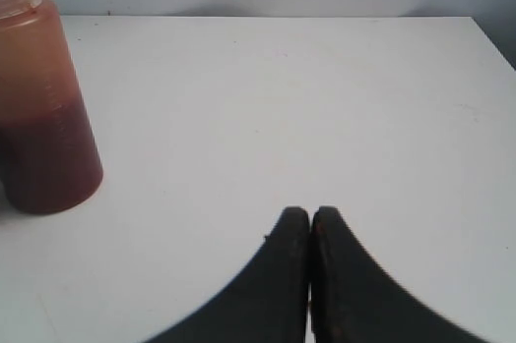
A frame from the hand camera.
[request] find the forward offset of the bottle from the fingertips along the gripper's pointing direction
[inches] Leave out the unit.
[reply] 8.7
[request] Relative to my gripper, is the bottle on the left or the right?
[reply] left
